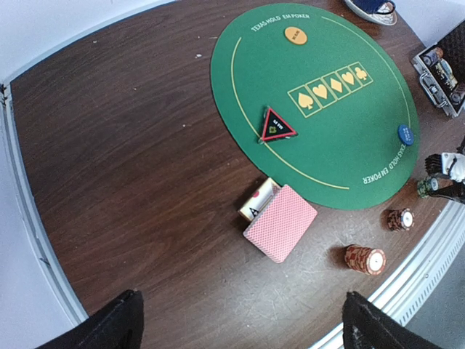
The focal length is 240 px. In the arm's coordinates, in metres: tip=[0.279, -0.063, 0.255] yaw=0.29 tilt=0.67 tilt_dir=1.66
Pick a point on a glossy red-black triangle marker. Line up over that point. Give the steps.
Glossy red-black triangle marker: at (277, 129)
Where the gripper would land: (213, 259)
Error right in the image ≈ 0.094 m
Error up in the image ≈ 0.197 m
Image right, in the arm's axes = (cos(yaw), sin(yaw)) = (cos(0.29), sin(0.29)) = (0.958, 0.286)
Image up, in the arm's axes = (-sin(yaw), cos(yaw)) = (-0.286, 0.958)
Move = error right * image right + error up * image up = 0.094 * (0.958, 0.286) + 0.197 * (-0.286, 0.958) = (0.034, 0.216) m
Goal = tip + move = (0.279, -0.063) + (0.034, 0.216) = (0.313, 0.153) m
Distance to move = sqrt(0.034^2 + 0.216^2) = 0.219 m
Lined up already (within 0.02 m)? 0.219 >= 0.02, so no
